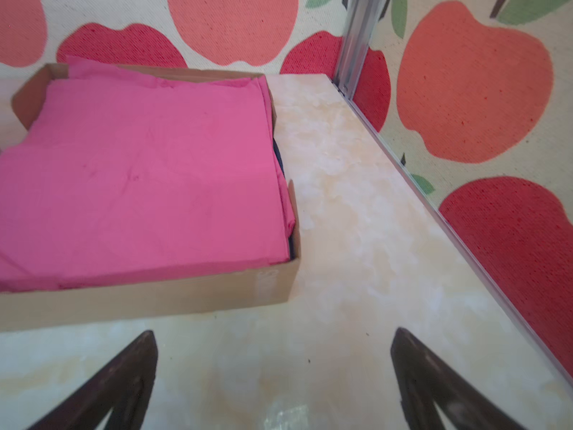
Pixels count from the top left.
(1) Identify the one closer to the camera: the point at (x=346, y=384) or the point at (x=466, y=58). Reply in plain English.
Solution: The point at (x=346, y=384) is nearer.
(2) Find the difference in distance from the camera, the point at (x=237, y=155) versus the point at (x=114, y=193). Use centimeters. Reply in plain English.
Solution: Something like 3.8 cm.
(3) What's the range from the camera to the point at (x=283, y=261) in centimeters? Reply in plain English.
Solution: About 14.2 cm from the camera.
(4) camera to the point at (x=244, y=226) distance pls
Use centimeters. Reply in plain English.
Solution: Roughly 15.4 cm from the viewpoint.
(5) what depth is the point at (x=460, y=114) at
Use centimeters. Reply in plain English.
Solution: 29.1 cm, roughly.
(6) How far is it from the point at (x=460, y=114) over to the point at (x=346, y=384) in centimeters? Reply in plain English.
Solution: Somewhere around 30.0 cm.
